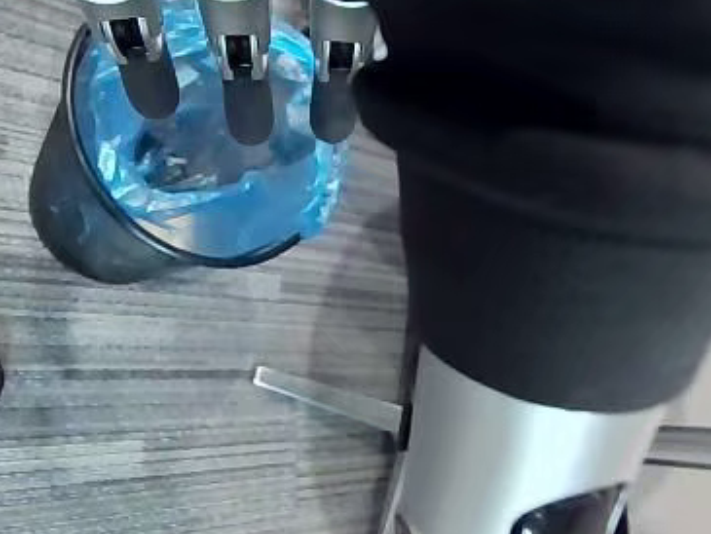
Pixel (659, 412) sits 0.080 m from the camera.
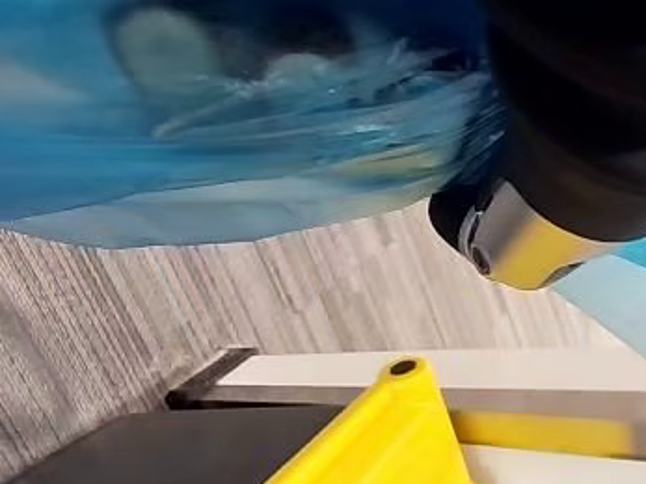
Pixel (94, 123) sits 0.113 m from the camera.
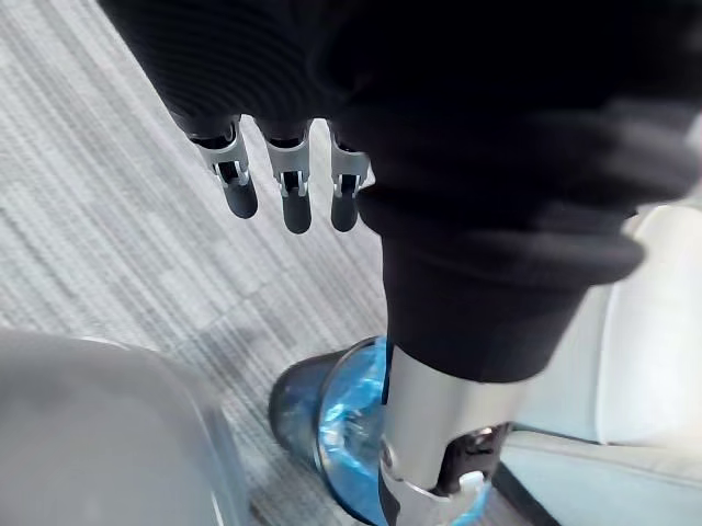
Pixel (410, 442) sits 0.070 m from the camera.
